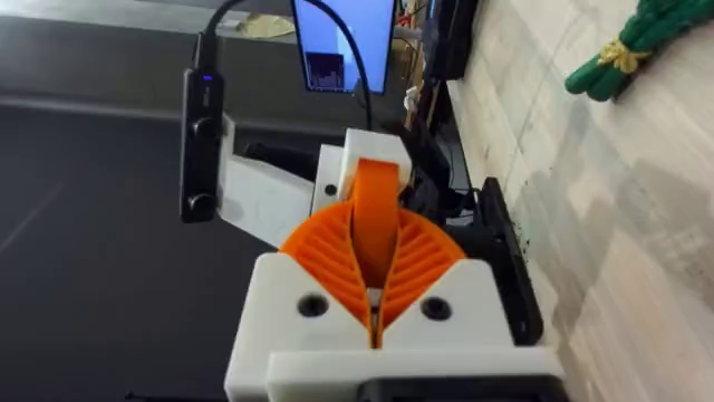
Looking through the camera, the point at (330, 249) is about 0.14 m away.
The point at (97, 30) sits 3.16 m from the camera.
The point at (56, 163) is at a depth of 3.15 m.
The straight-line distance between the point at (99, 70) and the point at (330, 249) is 3.95 m.
